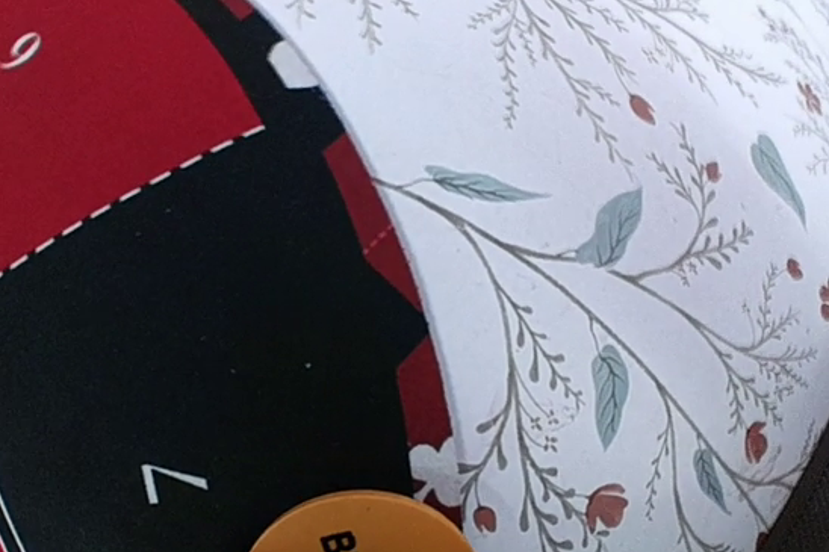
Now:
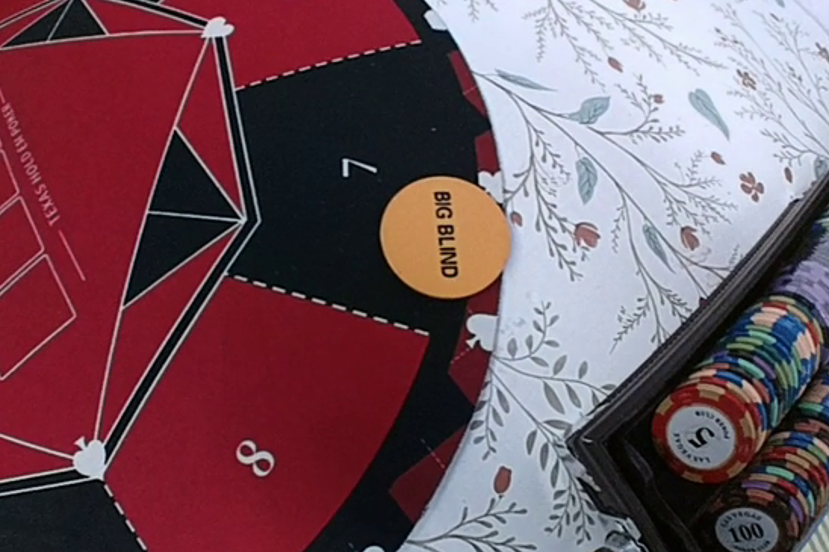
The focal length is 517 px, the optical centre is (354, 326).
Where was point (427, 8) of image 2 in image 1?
[275, 38]
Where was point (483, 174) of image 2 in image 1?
[419, 452]
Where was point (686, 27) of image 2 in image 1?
[724, 14]
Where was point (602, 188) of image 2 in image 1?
[636, 403]
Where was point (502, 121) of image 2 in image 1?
[450, 301]
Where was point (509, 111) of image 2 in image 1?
[461, 270]
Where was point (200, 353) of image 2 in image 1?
out of view
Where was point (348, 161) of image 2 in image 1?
[153, 469]
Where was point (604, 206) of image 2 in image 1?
[638, 440]
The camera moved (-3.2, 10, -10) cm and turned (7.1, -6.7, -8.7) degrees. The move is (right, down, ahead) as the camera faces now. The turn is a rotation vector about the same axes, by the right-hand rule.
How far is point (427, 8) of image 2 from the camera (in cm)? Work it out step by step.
In image 1: (275, 38)
Lens distortion: too large to triangulate
Estimated depth ≈ 21.8 cm
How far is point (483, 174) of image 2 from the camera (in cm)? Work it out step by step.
In image 1: (419, 452)
Lens distortion: small
Without the rotation = (419, 452) rotated by (-7.1, 6.7, 8.7) degrees = (459, 539)
Disparity in y = 539 - 174 = 365 px
Pixels from centre = 539 - 326 = 213 px
Depth = (focal length × move down - pixels from centre × move ahead) / disparity = (517 × 10 - 213 × (-10)) / 365 = (5170 - (-2130)) / 365 = 7300 / 365 = 20.0 cm
